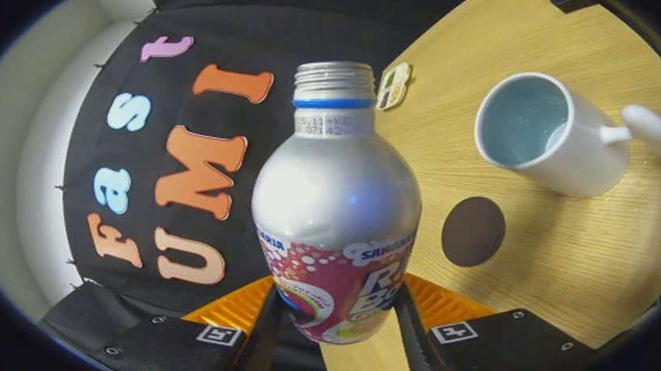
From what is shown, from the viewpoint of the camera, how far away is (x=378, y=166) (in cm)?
8.4

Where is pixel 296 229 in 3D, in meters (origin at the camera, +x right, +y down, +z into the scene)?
(-0.011, 0.016, 0.082)

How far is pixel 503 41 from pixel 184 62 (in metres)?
0.91

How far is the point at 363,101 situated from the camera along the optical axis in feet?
0.27

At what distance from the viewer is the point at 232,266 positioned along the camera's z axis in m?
0.87

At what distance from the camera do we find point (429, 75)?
1.329ft

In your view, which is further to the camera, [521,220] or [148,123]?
[148,123]

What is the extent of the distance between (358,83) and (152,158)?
0.92 metres

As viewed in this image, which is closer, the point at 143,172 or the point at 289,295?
the point at 289,295

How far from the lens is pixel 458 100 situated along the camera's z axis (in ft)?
1.02

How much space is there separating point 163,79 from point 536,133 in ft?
3.26

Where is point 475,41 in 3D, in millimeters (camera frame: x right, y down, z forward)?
(208, -235, 276)

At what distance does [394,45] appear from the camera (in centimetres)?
78.6

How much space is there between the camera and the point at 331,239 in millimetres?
81

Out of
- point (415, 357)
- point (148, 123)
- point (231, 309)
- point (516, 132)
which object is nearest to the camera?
point (415, 357)

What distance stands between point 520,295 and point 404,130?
0.38m

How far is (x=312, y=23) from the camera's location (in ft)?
2.41

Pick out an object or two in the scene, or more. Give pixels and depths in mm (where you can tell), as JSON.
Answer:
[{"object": "table", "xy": [555, 262]}, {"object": "cup", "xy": [551, 135], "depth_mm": 157}, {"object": "coaster", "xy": [472, 232], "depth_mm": 249}]
